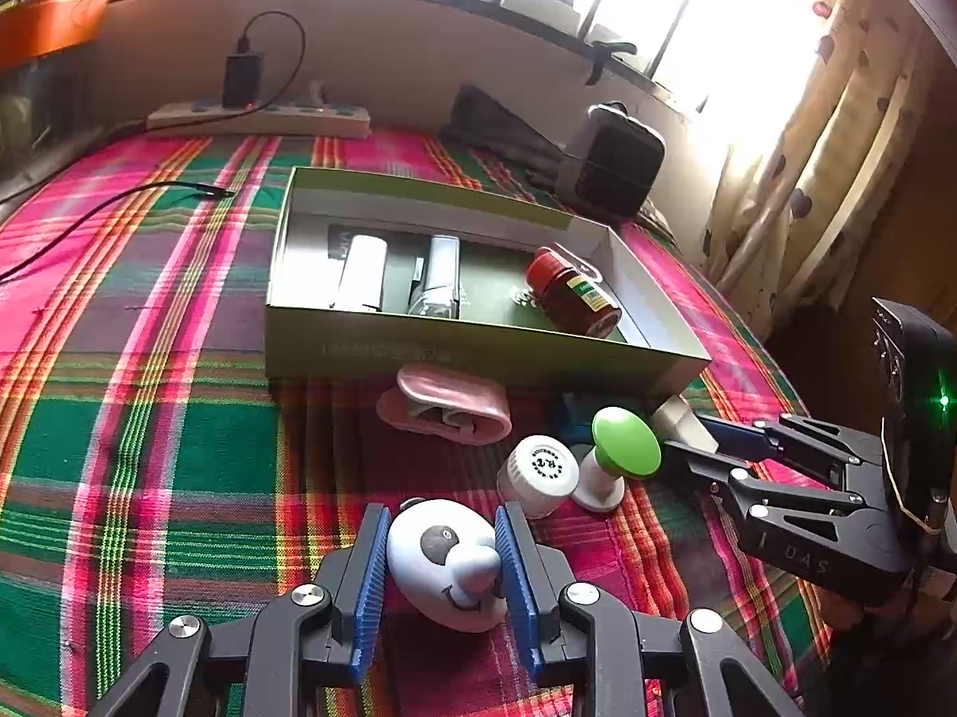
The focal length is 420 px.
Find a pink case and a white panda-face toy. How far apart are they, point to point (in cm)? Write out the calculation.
Pink case: at (460, 408), depth ≈ 14.4 cm
White panda-face toy: at (442, 547), depth ≈ 10.5 cm
Offset in the image plane ≈ 3.7 cm
Depth offset = 14.4 - 10.5 = 3.9 cm
Distance = √(offset in the image plane² + depth offset²) = √(3.7² + 3.9²) = 5.4 cm
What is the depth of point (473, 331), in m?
0.155
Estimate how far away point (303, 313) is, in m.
0.132
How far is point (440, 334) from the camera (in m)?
0.153
